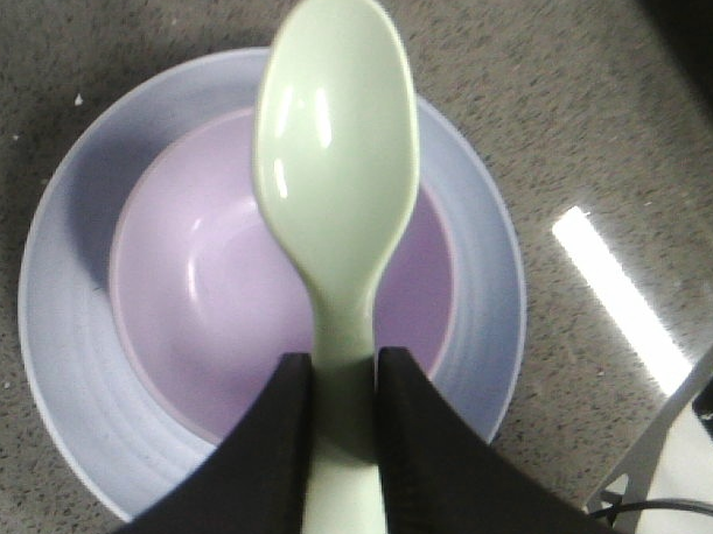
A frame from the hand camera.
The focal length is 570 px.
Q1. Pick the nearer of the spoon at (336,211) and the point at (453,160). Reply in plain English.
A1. Of the spoon at (336,211) and the point at (453,160), the shallower in depth is the spoon at (336,211).

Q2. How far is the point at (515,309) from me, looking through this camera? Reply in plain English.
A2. The camera sees the point at (515,309) at a depth of 11.6 inches.

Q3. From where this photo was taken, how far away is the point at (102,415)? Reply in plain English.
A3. The distance between the lens and the point at (102,415) is 8.9 inches.

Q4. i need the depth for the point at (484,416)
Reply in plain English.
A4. From the viewpoint of this photo, the point at (484,416) is 11.1 inches away.

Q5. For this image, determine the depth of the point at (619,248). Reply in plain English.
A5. The picture puts the point at (619,248) at a depth of 13.6 inches.

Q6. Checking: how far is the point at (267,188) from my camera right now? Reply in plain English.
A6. The point at (267,188) has a depth from the camera of 4.8 inches.

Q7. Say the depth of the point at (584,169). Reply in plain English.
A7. The picture puts the point at (584,169) at a depth of 13.3 inches.

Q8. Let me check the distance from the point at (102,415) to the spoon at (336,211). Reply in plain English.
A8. The distance from the point at (102,415) to the spoon at (336,211) is 6.1 inches.

